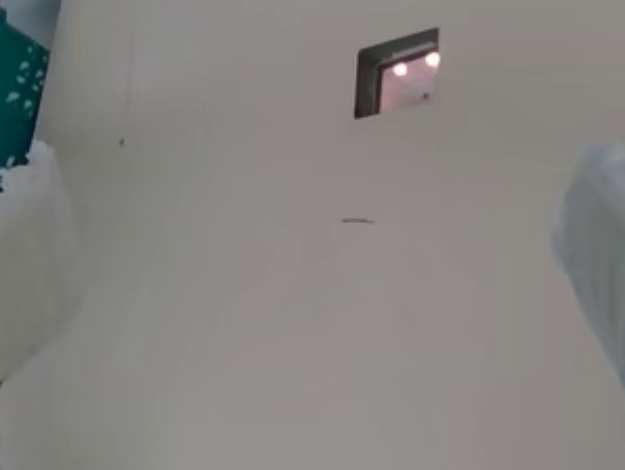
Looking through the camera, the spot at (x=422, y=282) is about 47.4 cm away.
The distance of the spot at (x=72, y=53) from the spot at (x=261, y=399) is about 41.0 cm.
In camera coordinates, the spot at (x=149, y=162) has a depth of 65.7 cm.
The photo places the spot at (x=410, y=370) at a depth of 46.5 cm.
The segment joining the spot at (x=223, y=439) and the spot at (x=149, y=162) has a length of 23.4 cm.
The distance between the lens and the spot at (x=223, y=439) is 53.5 cm.
